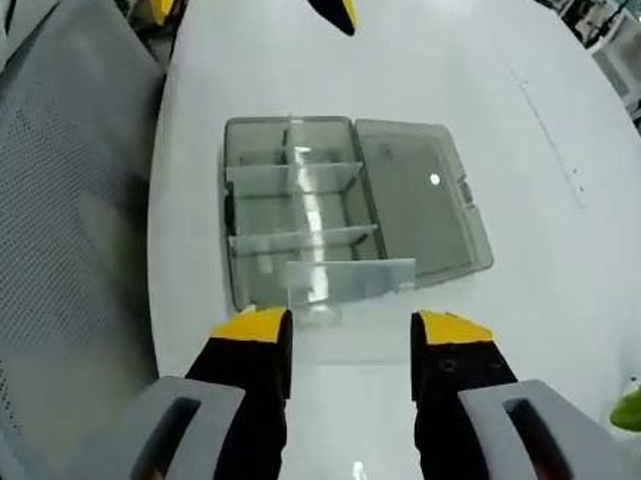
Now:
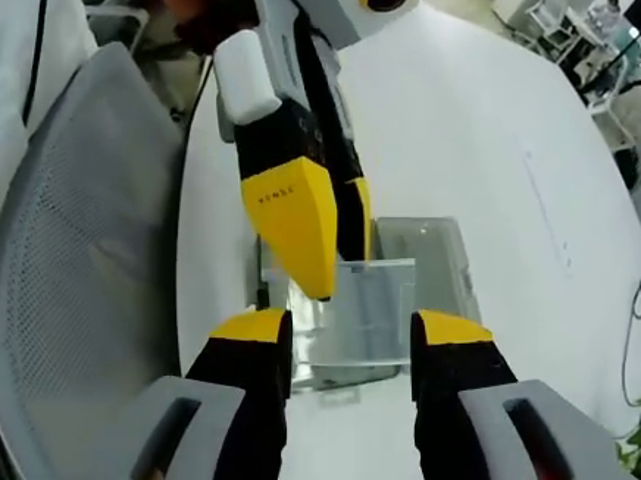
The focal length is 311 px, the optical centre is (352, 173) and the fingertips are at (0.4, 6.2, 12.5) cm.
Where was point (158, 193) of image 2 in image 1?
[133, 129]
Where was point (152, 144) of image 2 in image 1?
[128, 76]
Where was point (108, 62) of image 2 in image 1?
out of view
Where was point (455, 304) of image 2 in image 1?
[454, 216]
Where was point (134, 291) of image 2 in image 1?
[105, 226]
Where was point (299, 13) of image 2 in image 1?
out of view
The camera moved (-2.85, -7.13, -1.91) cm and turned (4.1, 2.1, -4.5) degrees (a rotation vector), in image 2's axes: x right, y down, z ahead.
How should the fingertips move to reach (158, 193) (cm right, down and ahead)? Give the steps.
In image 1: (133, 129)
Lens distortion: too large to triangulate
Estimated depth ~ 27.6 cm
Right of the camera ~ -20.1 cm
Down from the camera ~ 2.0 cm
From the fingertips = (right, down, depth) - fingertips = (-20.1, 2.0, 27.6) - (0.4, 6.2, 12.5) = (-20.5, -4.2, 15.1) cm
Between the fingers? no
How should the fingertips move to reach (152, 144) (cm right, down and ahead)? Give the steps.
In image 1: (128, 76)
Lens distortion: too large to triangulate
Estimated depth ~ 26.6 cm
Right of the camera ~ -20.2 cm
Down from the camera ~ -2.9 cm
From the fingertips = (right, down, depth) - fingertips = (-20.2, -2.9, 26.6) - (0.4, 6.2, 12.5) = (-20.6, -9.1, 14.1) cm
Between the fingers? no
